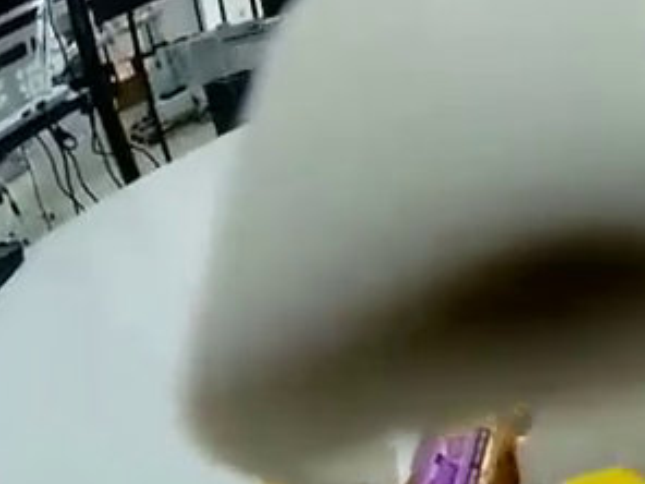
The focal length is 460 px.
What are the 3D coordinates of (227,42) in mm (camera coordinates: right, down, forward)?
(-663, -1234, 2701)

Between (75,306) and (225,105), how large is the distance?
2343 mm

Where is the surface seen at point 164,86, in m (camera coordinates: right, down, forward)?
(-1.638, -1.492, 4.210)

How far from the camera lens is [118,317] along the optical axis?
0.274 meters

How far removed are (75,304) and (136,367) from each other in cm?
11.7

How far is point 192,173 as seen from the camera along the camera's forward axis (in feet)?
1.545

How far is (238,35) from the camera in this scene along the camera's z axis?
2628 millimetres

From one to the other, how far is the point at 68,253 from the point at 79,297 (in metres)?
0.101

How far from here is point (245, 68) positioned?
2.639 metres

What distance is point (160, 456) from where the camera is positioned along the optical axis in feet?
0.572

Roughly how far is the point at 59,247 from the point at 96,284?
5.32 inches

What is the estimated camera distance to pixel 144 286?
0.297 m

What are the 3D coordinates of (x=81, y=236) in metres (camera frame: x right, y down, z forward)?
(-0.245, -0.006, 0.417)

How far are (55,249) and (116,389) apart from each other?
0.262 meters

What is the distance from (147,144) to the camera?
3.676m

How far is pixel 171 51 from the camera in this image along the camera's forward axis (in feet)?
13.684

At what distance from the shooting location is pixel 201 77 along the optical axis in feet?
13.263
